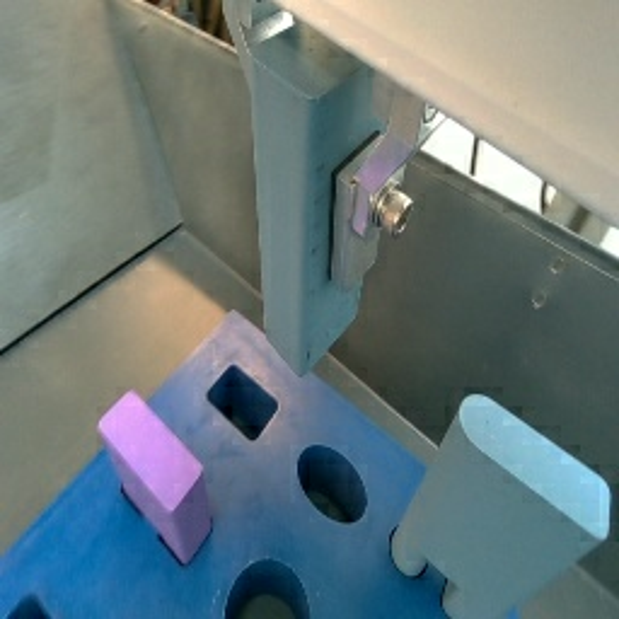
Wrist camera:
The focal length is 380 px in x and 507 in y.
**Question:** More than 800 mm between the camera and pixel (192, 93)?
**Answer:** No

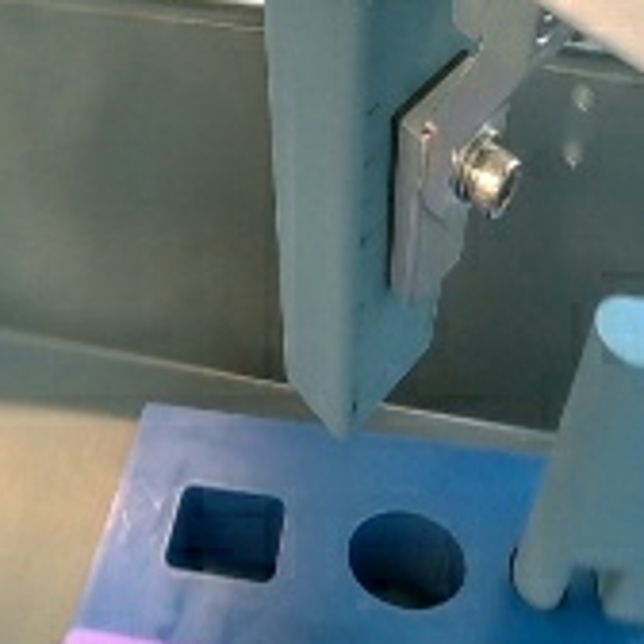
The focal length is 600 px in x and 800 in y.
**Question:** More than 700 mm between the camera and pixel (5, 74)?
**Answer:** No

